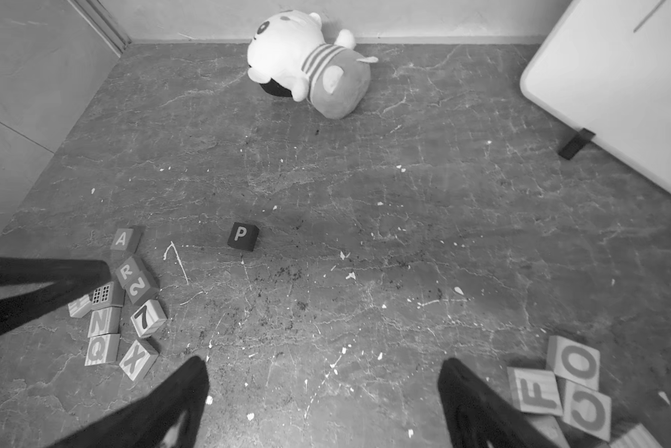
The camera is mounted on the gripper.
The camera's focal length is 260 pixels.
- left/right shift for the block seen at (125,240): Left by 11.1 inches.
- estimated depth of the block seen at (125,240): 14.0 inches.
